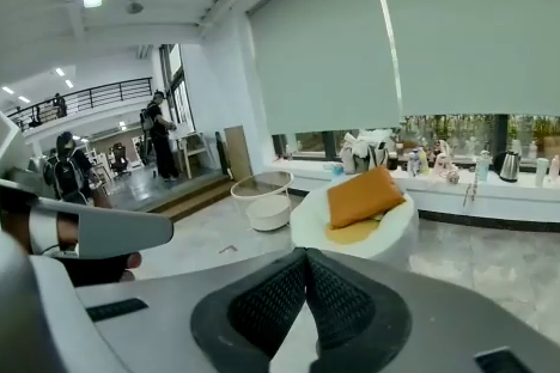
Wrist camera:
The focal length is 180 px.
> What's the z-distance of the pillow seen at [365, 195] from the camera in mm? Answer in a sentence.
In camera coordinates, the pillow seen at [365, 195] has a depth of 1228 mm.
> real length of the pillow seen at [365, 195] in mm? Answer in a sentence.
The length of the pillow seen at [365, 195] is about 517 mm.
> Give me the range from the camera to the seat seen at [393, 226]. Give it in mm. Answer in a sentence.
The camera is separated from the seat seen at [393, 226] by 967 mm.
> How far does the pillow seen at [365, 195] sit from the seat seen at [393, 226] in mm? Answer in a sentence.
A straight line from the seat seen at [393, 226] to the pillow seen at [365, 195] would be 310 mm long.
